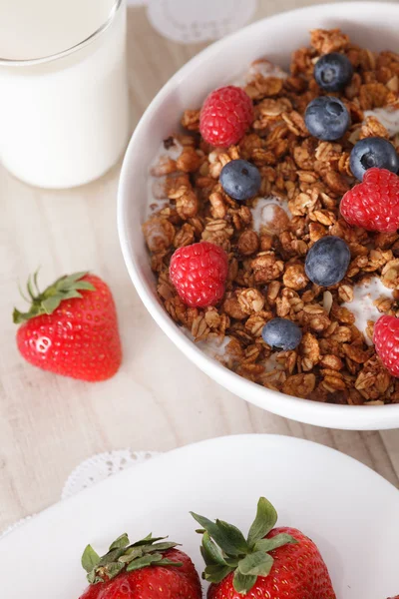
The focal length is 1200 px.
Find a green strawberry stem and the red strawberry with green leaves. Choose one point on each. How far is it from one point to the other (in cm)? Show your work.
Green strawberry stem: at (239, 548), depth ≈ 36.9 cm
Red strawberry with green leaves: at (141, 571), depth ≈ 36.4 cm
Difference in the image plane ≈ 3.1 cm
Depth difference = 36.9 − 36.4 = 0.5 cm
Straight-line distance = √(difference in the image plane² + depth difference²) = √(3.1² + 0.5²) = 3.1 cm
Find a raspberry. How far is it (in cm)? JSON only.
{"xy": [199, 274], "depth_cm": 38.4}
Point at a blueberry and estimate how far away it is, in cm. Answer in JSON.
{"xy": [327, 261], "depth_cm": 38.2}
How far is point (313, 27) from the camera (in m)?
0.44
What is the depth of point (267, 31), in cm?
43.2
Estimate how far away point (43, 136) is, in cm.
43.5
